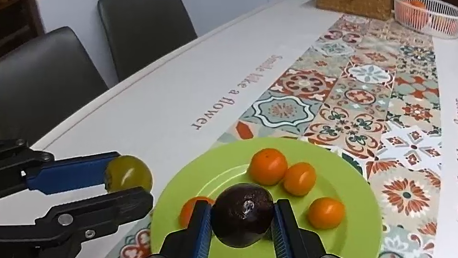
Q: Work out whether the white plastic basket or the yellow-green tomato is the more distant one.
A: white plastic basket
Q: camera to the dark purple fruit distance pls
Give it in inches. Roughly is fine. Digits only.
A: 4
Q: How wide do my fingers need to spread to hold the dark purple fruit in inches? Roughly is fine. Digits only.
A: 1
Q: I need the actual distance from the wicker box at column 367, row 0 to the yellow-green tomato at column 125, row 172, not the on-screen one. Give it in inches. Roughly is fine. Digits only.
A: 35
